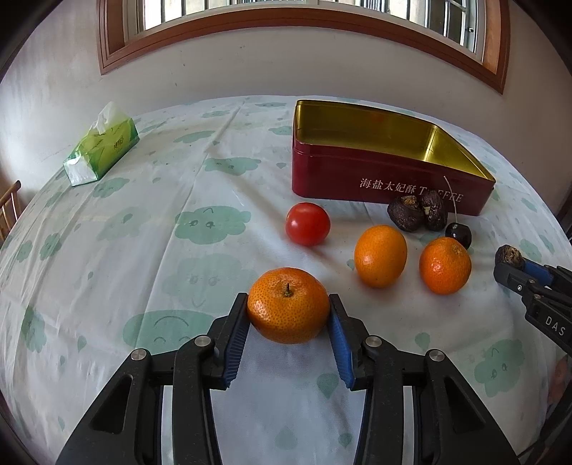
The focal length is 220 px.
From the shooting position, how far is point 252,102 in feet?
1.403

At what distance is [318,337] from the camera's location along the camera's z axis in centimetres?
11.5

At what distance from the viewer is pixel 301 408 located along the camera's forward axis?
0.088 m

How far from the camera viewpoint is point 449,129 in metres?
0.426

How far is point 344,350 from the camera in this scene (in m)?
0.076

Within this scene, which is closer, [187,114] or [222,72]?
[187,114]

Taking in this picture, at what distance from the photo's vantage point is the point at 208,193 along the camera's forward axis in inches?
7.83

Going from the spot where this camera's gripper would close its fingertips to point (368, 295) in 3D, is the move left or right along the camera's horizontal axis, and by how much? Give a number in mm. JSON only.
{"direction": "right", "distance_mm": 52}

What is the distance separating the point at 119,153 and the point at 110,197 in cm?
13.1

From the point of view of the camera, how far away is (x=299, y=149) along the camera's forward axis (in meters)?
0.165

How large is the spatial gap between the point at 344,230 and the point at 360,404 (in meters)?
0.125

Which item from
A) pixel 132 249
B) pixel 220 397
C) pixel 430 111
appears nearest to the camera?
pixel 220 397

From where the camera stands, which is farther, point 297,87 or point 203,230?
point 297,87

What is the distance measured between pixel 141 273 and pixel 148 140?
12.26 inches

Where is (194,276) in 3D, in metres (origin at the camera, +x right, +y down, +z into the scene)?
(-0.064, 0.024, 0.140)

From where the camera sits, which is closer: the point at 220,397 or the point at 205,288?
the point at 220,397

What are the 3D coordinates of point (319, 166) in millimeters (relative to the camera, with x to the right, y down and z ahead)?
(26, -61, 171)

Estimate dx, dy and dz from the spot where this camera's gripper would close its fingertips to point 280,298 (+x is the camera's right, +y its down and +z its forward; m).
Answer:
(-0.003, -0.009, -0.032)

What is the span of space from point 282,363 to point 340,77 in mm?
712

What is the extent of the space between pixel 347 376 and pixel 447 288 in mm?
99

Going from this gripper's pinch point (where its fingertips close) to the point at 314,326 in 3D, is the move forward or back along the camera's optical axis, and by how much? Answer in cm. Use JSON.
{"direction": "back", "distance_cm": 3.3}

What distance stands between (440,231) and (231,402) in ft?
0.694

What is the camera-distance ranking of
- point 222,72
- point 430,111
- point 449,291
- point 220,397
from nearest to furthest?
point 220,397 < point 449,291 < point 222,72 < point 430,111

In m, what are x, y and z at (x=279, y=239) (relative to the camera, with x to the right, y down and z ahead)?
(-0.006, -0.002, 0.161)

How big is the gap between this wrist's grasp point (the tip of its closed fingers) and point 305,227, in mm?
48

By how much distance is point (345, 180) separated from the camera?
17.8 centimetres

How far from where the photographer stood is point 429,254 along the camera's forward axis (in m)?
0.125
